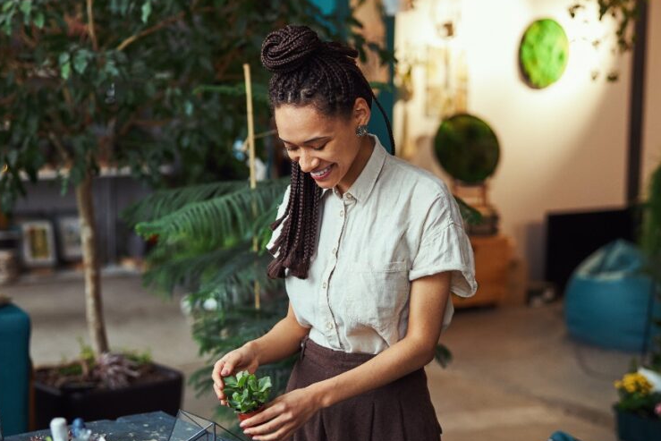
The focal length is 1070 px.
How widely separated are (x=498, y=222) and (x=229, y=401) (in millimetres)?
6192

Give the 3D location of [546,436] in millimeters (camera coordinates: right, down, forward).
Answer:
(1020, 1024, 5107)

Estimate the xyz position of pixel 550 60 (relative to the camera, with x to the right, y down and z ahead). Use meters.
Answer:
(1.74, -1.27, 8.57)

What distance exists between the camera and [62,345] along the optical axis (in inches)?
263

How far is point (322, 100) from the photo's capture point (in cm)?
201

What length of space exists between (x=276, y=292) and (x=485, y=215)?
440 centimetres

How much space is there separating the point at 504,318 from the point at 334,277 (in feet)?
18.8

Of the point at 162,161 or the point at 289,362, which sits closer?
the point at 289,362

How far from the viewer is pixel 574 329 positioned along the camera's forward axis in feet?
23.0

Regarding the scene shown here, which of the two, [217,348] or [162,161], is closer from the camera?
[217,348]

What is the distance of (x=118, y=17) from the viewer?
13.1 ft

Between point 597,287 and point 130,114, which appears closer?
point 130,114

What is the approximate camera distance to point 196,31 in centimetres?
394

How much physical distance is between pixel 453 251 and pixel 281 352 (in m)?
0.47

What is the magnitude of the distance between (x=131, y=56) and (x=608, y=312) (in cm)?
396

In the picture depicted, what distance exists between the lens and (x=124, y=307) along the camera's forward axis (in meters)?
7.98

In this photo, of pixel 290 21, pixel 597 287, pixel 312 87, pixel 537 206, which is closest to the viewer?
pixel 312 87

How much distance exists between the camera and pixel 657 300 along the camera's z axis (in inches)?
257

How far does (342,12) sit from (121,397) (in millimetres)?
1823

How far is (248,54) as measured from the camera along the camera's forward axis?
410 cm

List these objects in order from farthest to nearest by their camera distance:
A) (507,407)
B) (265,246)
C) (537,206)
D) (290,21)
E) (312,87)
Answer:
(537,206)
(507,407)
(290,21)
(265,246)
(312,87)

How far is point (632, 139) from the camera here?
31.1 feet

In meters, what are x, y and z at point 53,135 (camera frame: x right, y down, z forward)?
(-1.03, -0.32, 3.98)
